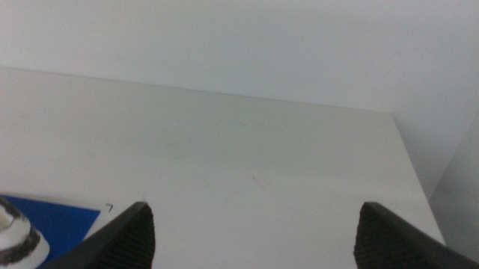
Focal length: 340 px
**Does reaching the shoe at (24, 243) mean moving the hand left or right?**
Left, that's it.

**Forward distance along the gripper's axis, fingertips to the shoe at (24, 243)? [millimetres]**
About 145 millimetres along the axis.

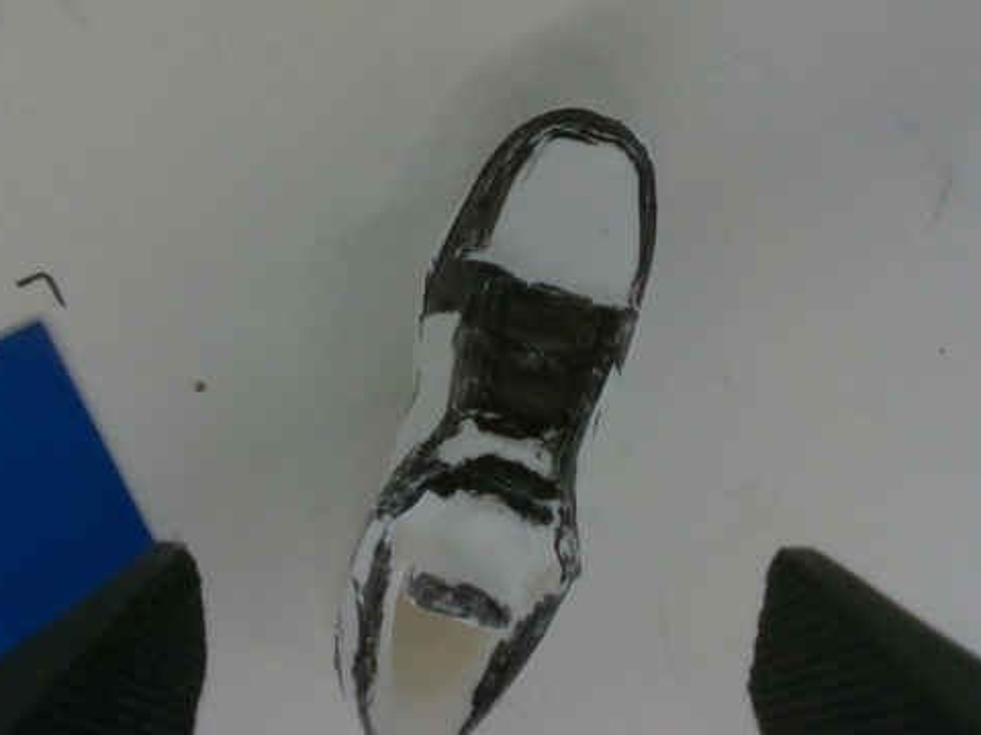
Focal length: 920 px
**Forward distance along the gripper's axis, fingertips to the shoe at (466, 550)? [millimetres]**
About 70 millimetres along the axis.

